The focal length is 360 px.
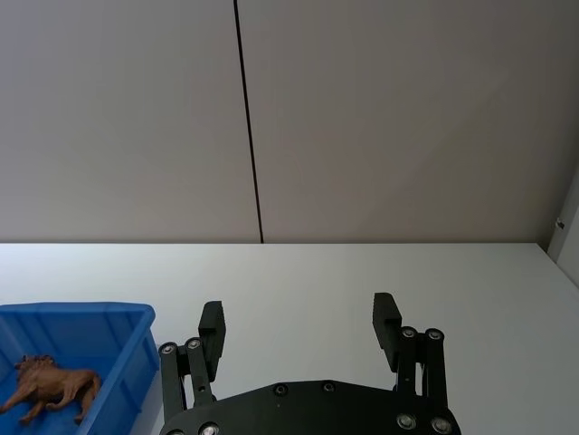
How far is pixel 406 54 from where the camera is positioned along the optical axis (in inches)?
16.56

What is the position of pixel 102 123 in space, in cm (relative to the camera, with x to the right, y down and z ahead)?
(-26.5, -13.5, 50.6)

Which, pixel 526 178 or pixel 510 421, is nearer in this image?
pixel 510 421

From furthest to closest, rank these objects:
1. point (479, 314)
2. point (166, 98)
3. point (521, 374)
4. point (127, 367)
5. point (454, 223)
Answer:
point (454, 223) → point (166, 98) → point (479, 314) → point (521, 374) → point (127, 367)

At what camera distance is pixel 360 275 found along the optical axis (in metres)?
0.490

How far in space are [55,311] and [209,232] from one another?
10.17 inches

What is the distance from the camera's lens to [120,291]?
0.492 m

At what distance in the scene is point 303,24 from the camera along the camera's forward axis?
1.368 ft

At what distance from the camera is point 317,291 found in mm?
471

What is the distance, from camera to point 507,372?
352mm

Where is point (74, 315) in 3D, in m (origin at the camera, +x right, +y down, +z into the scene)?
(-0.218, 0.100, 0.361)

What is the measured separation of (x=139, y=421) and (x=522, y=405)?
0.353m

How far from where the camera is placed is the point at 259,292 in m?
0.476

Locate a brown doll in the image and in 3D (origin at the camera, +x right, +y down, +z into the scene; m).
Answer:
(50, 387), at (-0.225, 0.161, 0.335)

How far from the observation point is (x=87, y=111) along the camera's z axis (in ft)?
1.640

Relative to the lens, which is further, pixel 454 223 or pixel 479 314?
pixel 454 223

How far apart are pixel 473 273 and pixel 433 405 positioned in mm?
433

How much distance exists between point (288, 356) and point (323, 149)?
0.272 meters
